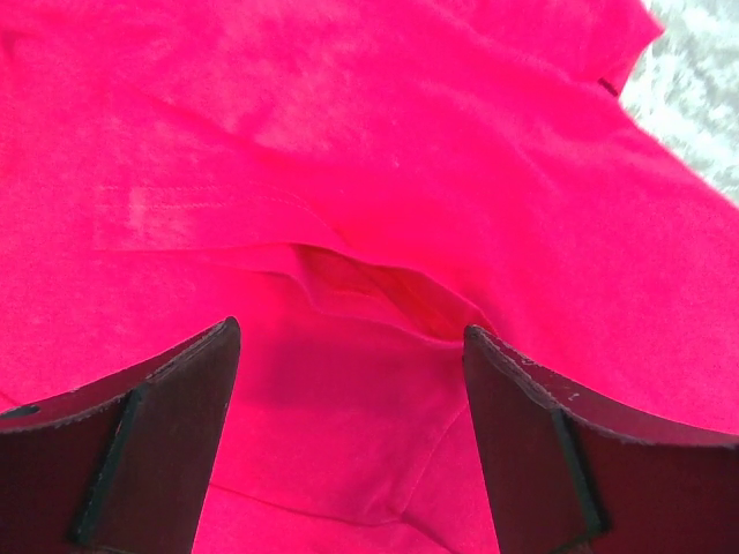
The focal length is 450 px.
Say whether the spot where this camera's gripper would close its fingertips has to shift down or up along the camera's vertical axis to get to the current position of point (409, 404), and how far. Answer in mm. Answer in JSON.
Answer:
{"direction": "down", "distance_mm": 37}

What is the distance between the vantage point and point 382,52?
0.186 m

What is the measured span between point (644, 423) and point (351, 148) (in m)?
0.147

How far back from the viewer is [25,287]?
16.3 centimetres

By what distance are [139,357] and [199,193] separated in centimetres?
6.8

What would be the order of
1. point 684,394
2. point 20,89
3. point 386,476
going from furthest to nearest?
point 684,394, point 386,476, point 20,89

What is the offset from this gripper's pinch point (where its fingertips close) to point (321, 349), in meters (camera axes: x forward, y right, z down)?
(0.041, -0.013, 0.011)

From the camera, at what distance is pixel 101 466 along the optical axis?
7.4 centimetres

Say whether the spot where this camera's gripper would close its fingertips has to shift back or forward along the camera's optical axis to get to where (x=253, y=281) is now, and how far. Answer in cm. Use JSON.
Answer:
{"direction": "forward", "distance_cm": 3.3}

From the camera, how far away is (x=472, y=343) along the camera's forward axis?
0.446ft

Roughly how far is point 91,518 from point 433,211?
158 millimetres

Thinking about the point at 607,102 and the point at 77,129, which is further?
the point at 607,102

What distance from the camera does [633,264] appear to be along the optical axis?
215 millimetres

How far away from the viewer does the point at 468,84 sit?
7.61 inches

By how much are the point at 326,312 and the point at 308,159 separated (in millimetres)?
63

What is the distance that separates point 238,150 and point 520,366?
132 mm

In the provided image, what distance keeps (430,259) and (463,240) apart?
1.7cm

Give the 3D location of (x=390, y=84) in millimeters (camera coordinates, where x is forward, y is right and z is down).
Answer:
(187, 10, -81)

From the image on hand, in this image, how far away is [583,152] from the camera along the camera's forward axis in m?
0.208

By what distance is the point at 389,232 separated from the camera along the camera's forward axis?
7.57 inches

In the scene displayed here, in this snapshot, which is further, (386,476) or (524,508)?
(386,476)

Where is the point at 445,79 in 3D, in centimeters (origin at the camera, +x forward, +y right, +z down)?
(19.1, 3.3, -8.5)

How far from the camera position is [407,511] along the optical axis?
20.0 centimetres

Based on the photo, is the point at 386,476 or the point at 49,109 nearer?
the point at 49,109

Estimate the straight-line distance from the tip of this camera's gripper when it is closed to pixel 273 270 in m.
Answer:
0.051

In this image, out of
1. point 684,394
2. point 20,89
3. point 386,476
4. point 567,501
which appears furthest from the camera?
point 684,394

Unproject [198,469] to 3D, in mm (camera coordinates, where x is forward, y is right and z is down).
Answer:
(116, -44, 49)
